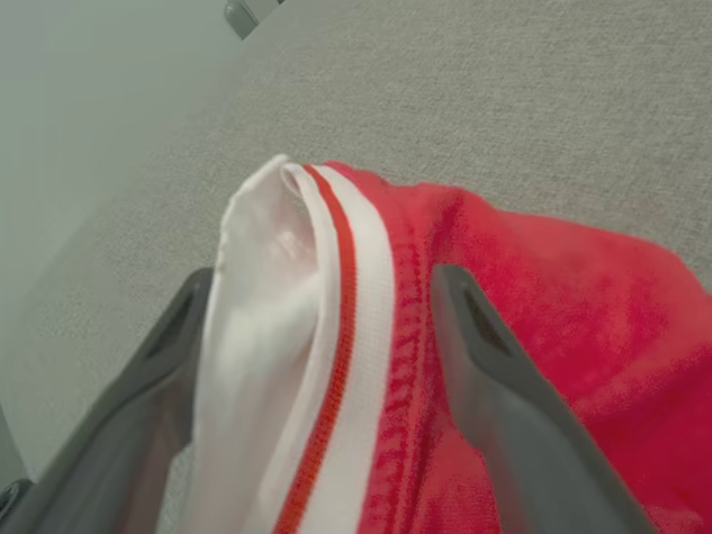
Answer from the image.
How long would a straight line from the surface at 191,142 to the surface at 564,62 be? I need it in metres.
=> 0.280 m
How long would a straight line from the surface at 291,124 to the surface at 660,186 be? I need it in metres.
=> 0.217 m
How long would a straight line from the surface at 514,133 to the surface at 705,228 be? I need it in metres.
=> 0.086 m
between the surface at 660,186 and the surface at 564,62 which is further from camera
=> The surface at 564,62
